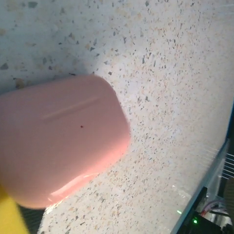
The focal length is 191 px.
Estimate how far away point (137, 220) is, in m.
0.21
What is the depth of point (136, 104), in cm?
14.6
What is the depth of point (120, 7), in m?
0.11
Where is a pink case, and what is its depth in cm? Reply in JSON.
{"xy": [51, 141], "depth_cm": 6.7}
